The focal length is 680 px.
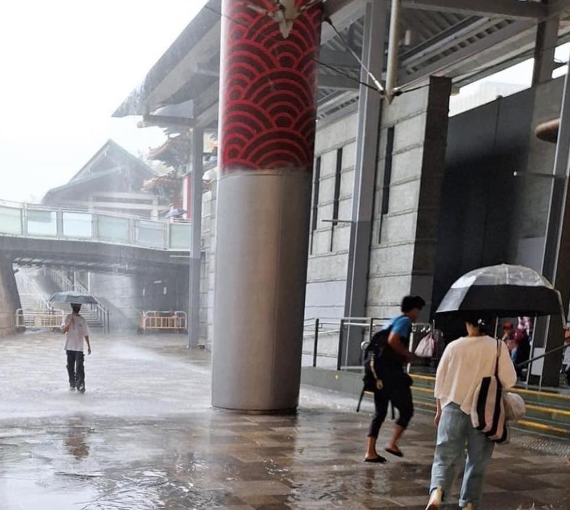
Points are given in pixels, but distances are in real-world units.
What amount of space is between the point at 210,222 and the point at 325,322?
1256cm

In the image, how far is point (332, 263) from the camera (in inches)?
647

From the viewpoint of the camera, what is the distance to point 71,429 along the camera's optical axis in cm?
702

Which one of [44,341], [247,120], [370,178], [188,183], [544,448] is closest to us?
[544,448]

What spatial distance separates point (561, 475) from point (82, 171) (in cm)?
4036

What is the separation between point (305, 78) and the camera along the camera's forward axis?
861 cm

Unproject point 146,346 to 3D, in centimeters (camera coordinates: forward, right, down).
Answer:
(2535, -514, 340)

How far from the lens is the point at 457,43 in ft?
55.7

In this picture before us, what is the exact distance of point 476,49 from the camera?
1661cm

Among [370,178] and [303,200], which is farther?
[370,178]

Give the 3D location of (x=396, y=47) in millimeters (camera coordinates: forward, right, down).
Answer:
(7171, 1160, -2159)

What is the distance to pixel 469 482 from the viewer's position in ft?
14.0

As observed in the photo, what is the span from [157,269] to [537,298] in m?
28.0

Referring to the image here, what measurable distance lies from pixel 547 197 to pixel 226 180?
316 inches

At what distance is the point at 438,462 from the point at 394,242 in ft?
31.2

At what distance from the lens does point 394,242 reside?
532 inches

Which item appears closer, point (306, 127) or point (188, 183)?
point (306, 127)

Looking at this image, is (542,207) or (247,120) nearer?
(247,120)

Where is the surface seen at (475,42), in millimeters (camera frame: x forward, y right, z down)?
(16860, 4662, -5203)

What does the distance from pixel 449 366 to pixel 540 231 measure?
10756 mm

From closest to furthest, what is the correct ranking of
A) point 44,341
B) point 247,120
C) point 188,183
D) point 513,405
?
point 513,405 < point 247,120 < point 44,341 < point 188,183

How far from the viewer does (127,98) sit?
898 inches

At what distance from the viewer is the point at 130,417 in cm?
812
